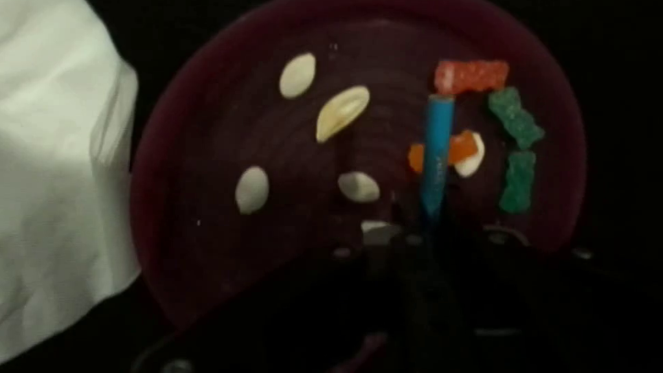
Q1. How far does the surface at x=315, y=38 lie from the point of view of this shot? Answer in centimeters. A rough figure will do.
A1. approx. 19 cm

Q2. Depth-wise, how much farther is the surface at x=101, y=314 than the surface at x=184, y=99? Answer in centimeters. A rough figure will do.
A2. approx. 4 cm

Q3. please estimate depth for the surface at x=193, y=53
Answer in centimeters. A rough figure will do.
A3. approx. 19 cm

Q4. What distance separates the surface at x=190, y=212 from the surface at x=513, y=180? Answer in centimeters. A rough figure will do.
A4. approx. 14 cm

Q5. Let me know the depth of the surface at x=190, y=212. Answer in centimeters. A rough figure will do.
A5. approx. 21 cm

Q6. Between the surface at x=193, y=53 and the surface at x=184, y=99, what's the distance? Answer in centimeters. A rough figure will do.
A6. approx. 2 cm

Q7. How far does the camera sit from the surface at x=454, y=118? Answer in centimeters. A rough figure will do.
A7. approx. 21 cm

